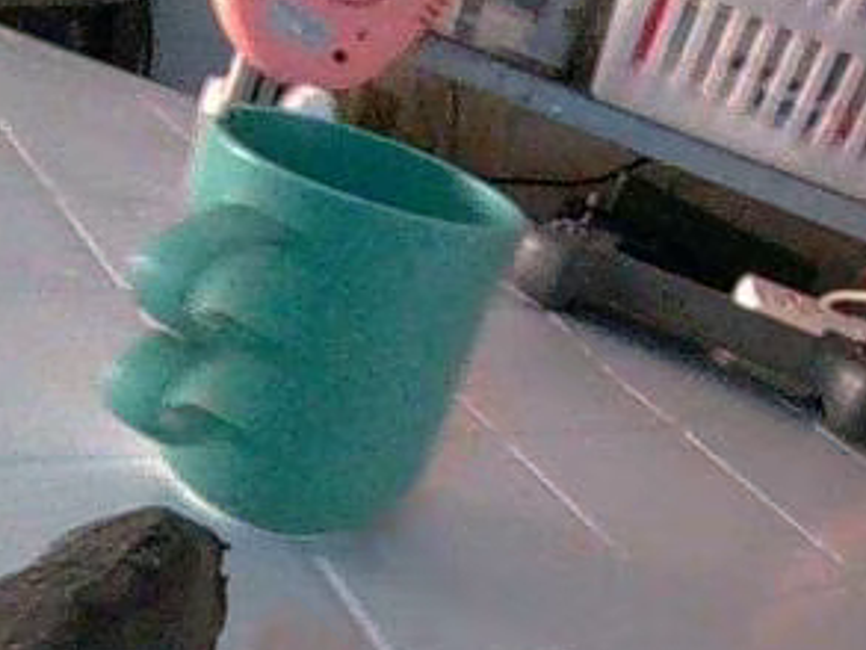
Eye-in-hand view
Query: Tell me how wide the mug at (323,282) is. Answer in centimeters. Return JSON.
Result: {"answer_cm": 7.9}
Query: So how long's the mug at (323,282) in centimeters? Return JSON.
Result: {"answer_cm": 11.2}
